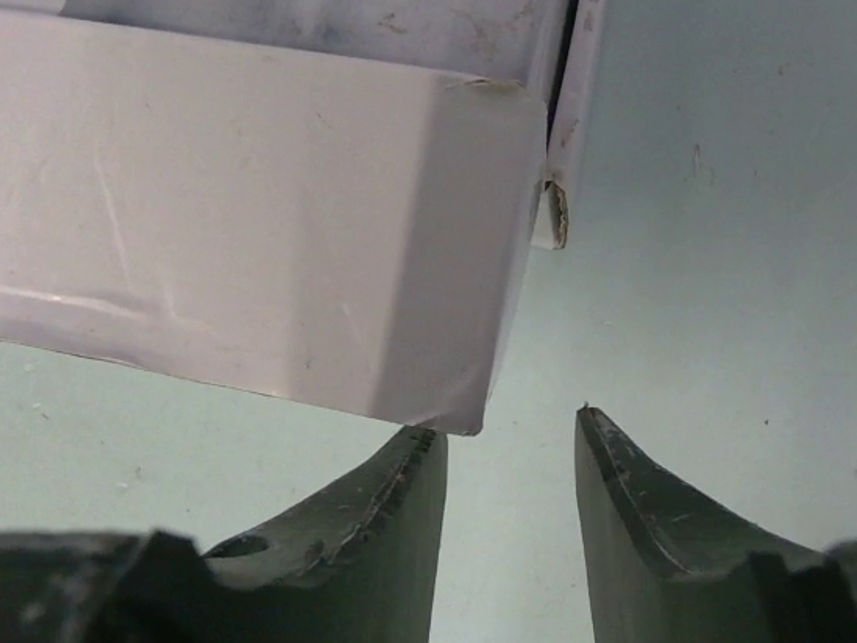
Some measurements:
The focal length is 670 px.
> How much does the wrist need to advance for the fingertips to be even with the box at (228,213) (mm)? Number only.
10
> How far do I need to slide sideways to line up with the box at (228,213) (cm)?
left by 4.9
